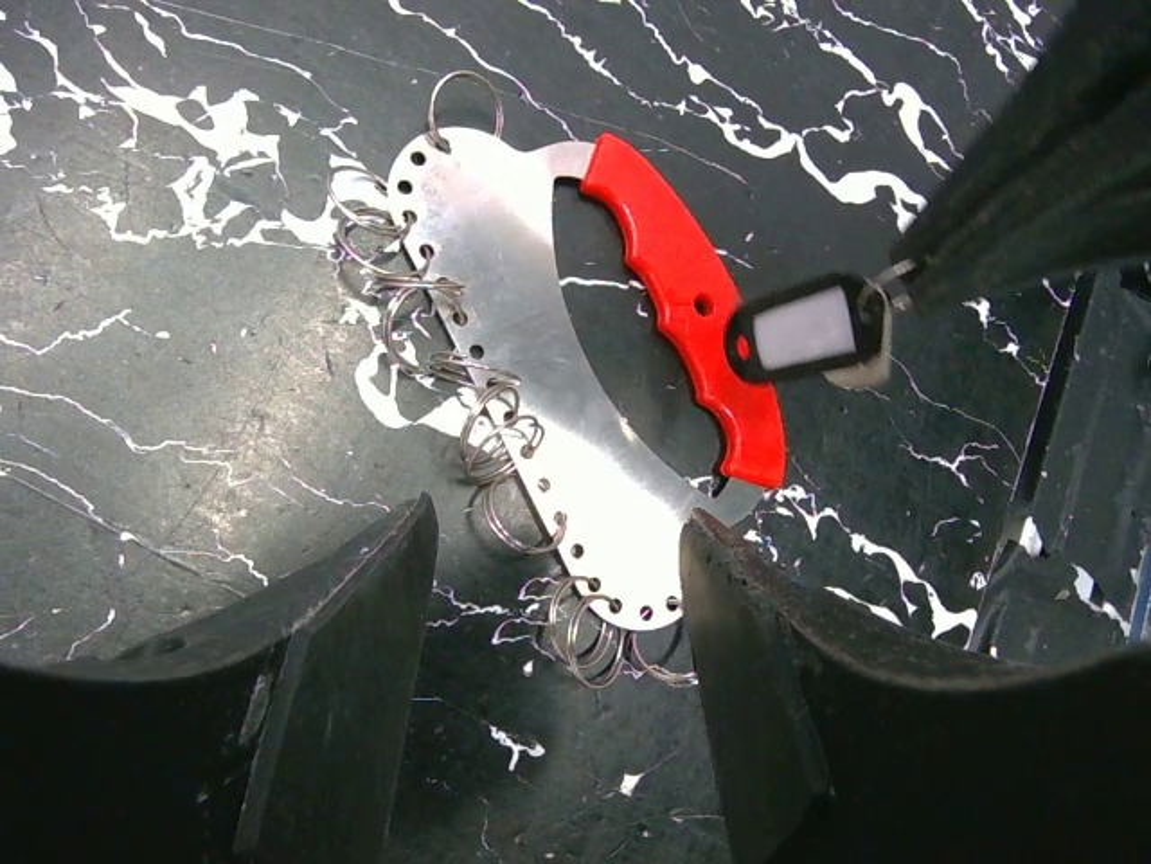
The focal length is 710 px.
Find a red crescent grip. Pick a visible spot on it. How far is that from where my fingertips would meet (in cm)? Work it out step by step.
Where the fingertips would meet: pixel (554, 527), depth: about 14.9 cm
Red crescent grip: pixel (673, 256), depth: about 21.2 cm
Ahead = object depth - fingertip depth = 21.2 - 14.9 = 6.3 cm
Right of the fingertips: about 3.5 cm
Down from the fingertips: about -7.3 cm
Distance = sqrt(ahead^2 + right^2 + down^2) = sqrt(6.3^2 + 3.5^2 + (-7.3)^2) = 10.3 cm
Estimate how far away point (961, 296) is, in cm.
13.7
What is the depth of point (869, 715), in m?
0.058
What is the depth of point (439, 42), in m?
0.202
